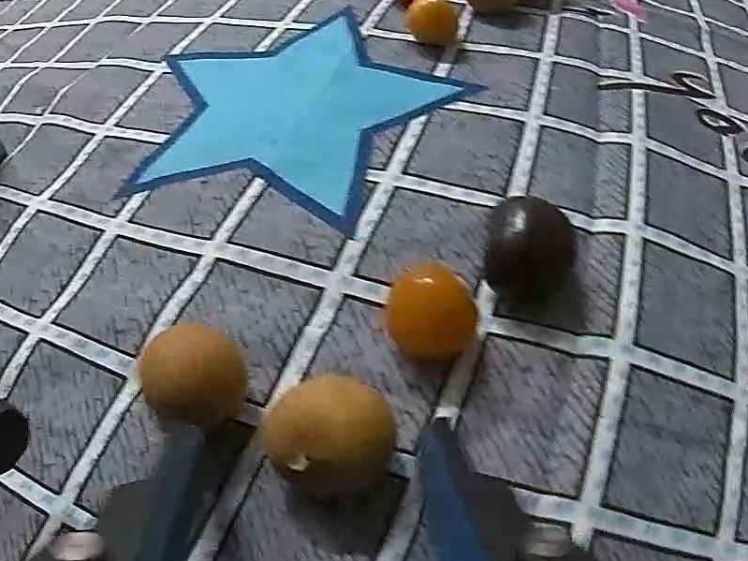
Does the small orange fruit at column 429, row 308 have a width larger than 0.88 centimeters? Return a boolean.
true

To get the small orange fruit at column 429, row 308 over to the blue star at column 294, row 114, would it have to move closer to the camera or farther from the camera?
farther

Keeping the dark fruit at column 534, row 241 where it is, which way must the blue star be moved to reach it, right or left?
right

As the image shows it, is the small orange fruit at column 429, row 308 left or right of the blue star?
right

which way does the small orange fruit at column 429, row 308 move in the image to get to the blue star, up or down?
up

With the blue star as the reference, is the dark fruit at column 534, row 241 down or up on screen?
down

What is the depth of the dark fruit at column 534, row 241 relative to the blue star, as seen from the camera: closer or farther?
closer

